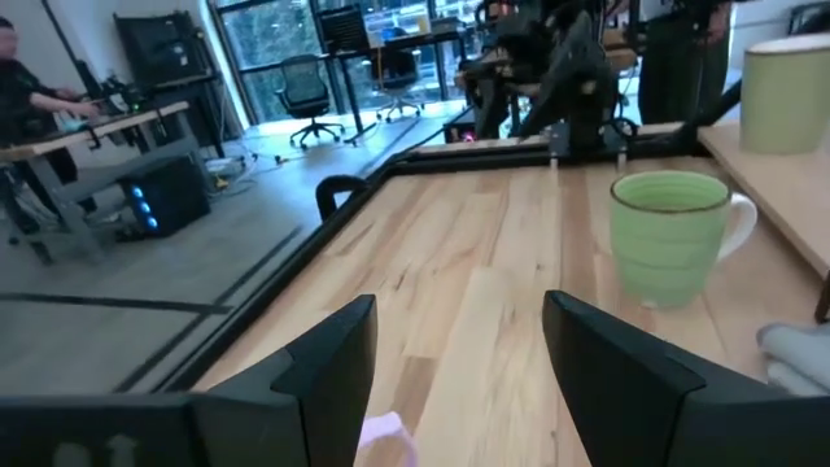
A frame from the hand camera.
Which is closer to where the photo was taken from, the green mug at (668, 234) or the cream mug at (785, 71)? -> Going with the green mug.
